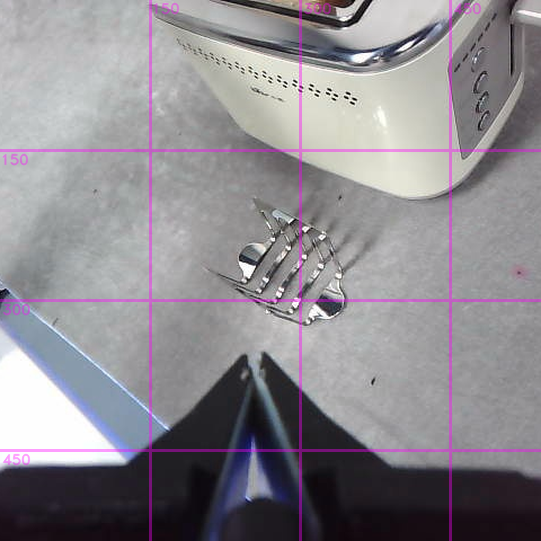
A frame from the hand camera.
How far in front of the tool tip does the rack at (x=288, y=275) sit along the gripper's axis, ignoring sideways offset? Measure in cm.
31.1cm

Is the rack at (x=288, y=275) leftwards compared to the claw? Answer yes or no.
no

